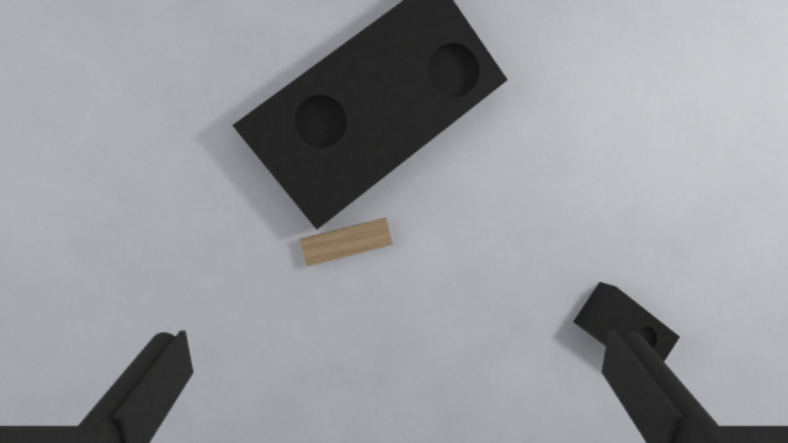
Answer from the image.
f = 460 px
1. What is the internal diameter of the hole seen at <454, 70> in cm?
~3.8 centimeters
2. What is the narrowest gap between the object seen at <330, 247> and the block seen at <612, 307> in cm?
~16.6 centimeters
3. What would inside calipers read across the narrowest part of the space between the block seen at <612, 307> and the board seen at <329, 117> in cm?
~17.9 centimeters
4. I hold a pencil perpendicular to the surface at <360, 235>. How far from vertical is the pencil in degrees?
~0 deg
